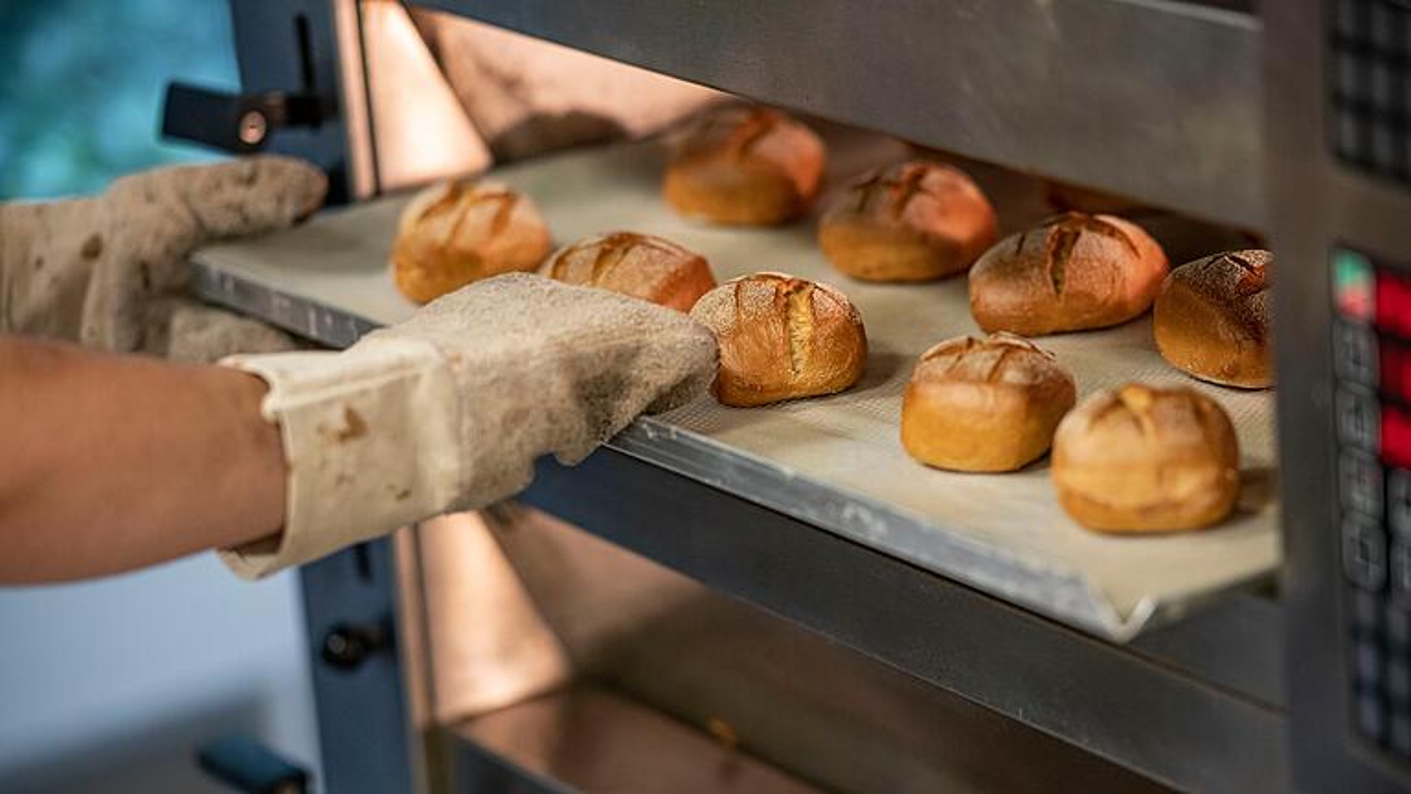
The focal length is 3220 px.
<question>How far does the camera sit from the oven mitt at pixel (462, 407) (m)? Leave out the unit.</question>
<answer>1.59</answer>
<question>In the actual world, the bread roll at pixel (1066, 276) is how far from the oven mitt at pixel (462, 407) (m)? Leave out the unit.</question>
<answer>0.37</answer>
<question>Work out how far the bread roll at pixel (1066, 276) is from the camera's viewpoint. [m] Leave out the unit.</question>
<answer>1.77</answer>
<question>I want to know how far the point at (1125, 502) is from the camera. [m] Leave out the unit.</question>
<answer>1.46</answer>
<question>Length of the straight line joining the baking tray at pixel (825, 434) and the point at (836, 502) (m)? Leave out the unit.</question>
<answer>0.12</answer>
<question>Report the point-to-point distance between the point at (1125, 502) and the point at (353, 635). [m] Leave out the unit.</question>
<answer>0.83</answer>
